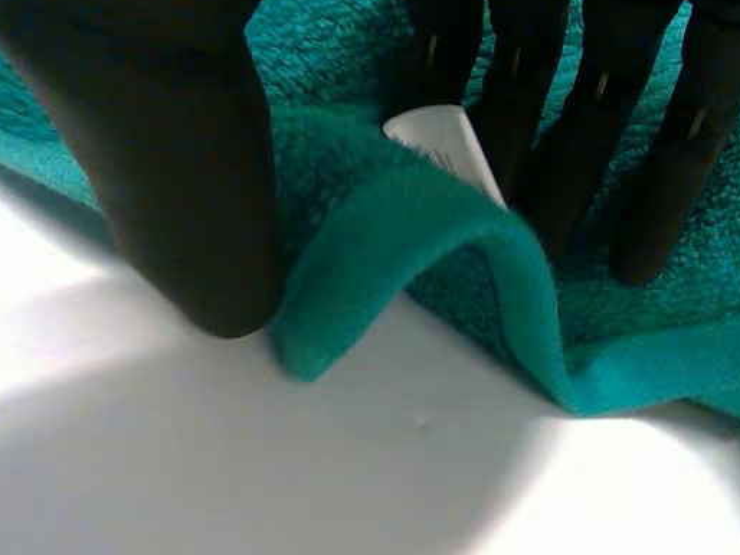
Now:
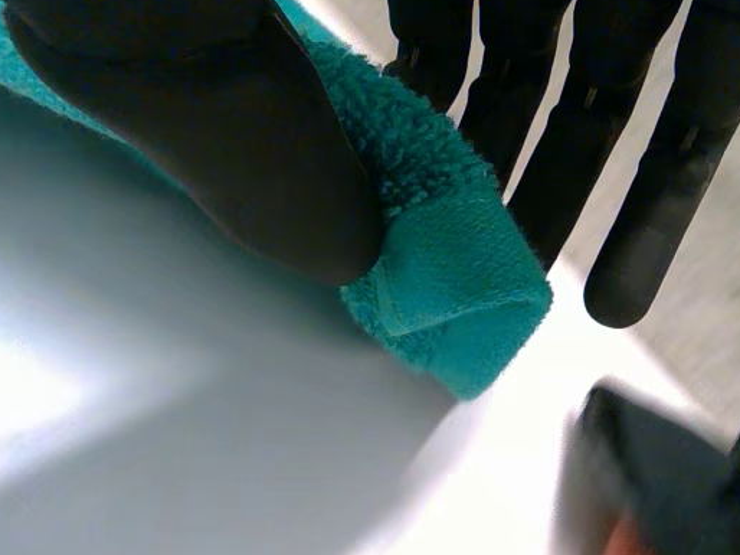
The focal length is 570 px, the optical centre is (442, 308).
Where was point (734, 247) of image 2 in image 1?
out of view
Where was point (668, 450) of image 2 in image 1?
out of view
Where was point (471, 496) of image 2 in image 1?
out of view
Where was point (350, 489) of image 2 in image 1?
out of view
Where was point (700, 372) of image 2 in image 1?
out of view
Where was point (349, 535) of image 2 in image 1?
out of view
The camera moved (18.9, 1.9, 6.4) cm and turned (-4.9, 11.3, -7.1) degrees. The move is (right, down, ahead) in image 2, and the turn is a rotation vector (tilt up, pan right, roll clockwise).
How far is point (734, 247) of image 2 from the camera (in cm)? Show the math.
In image 1: out of view, so can't triangulate
Depth ≈ 51.5 cm
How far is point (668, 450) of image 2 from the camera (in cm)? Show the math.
In image 1: out of view, so can't triangulate
Depth ≈ 26.6 cm
